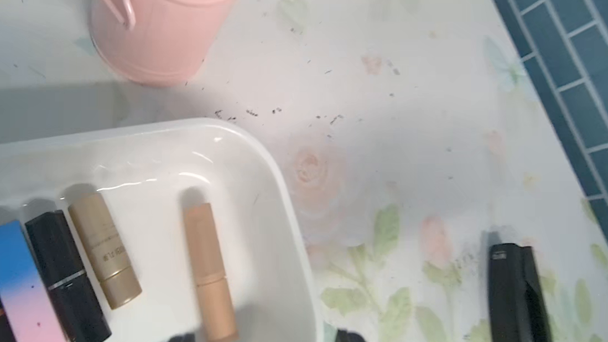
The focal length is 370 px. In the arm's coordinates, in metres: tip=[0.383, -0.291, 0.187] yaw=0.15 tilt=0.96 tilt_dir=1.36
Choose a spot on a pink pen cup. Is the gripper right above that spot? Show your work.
Pink pen cup: at (159, 20)
Where the gripper would land: (140, 317)
Offset right in the picture: about -0.023 m (measured parallel to the ground, though from here the point appears right of the landing spot)
Offset up in the picture: about 0.151 m
Picture right, in the arm's axes = (cos(yaw), sin(yaw)) = (cos(0.15), sin(0.15)) = (0.989, 0.149)
Picture up, in the arm's axes = (-sin(yaw), cos(yaw)) = (-0.149, 0.989)
Move = offset right * picture right + offset up * picture up = -0.023 * (0.989, 0.149) + 0.151 * (-0.149, 0.989) = (-0.045, 0.146) m
Target = tip + move = (0.383, -0.291) + (-0.045, 0.146) = (0.338, -0.145) m
Distance to move = sqrt((-0.045)^2 + 0.146^2) = 0.153 m
Lined up (within 0.02 m)? 0.153 >= 0.02, so no
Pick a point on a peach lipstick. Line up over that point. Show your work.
Peach lipstick: at (209, 273)
Where the gripper would land: (140, 317)
Offset right in the picture: about 0.039 m
Offset up in the picture: about 0.024 m
Picture right, in the arm's axes = (cos(yaw), sin(yaw)) = (cos(0.15), sin(0.15)) = (0.989, 0.149)
Picture up, in the arm's axes = (-sin(yaw), cos(yaw)) = (-0.149, 0.989)
Move = offset right * picture right + offset up * picture up = 0.039 * (0.989, 0.149) + 0.024 * (-0.149, 0.989) = (0.035, 0.030) m
Target = tip + move = (0.383, -0.291) + (0.035, 0.030) = (0.418, -0.261) m
Distance to move = sqrt(0.035^2 + 0.030^2) = 0.046 m
Lined up before the move (within 0.02 m)? 0.046 >= 0.02, so no
